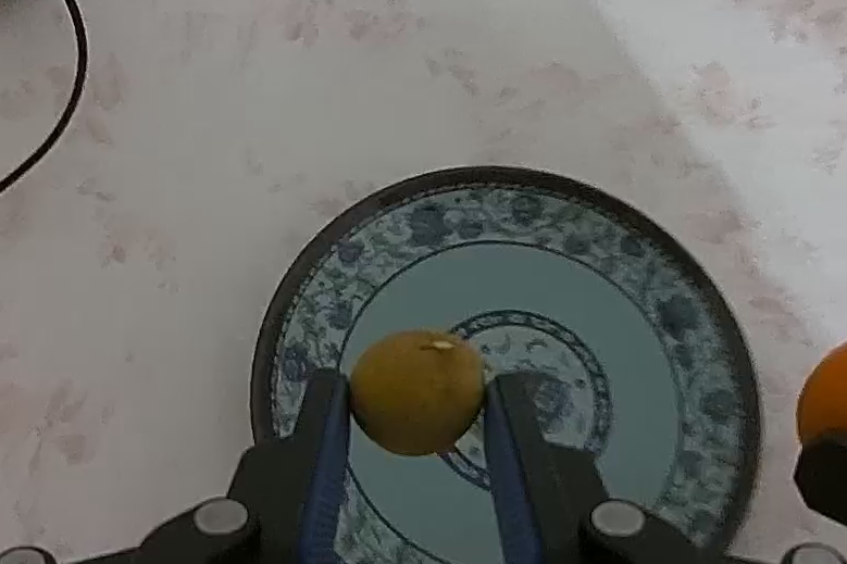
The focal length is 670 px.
- How much jaw opening does the small yellow-brown fruit at <415, 381> require, in centimetres? Leave out the unit.
= 2.4
- distance camera the blue-and-white patterned plate
Answer in centimetres. Leave out the unit.
= 24.7
- From this vantage point, how far off is the small yellow-brown fruit at <415, 381>, in centimetres? Leave out the unit.
= 11.3
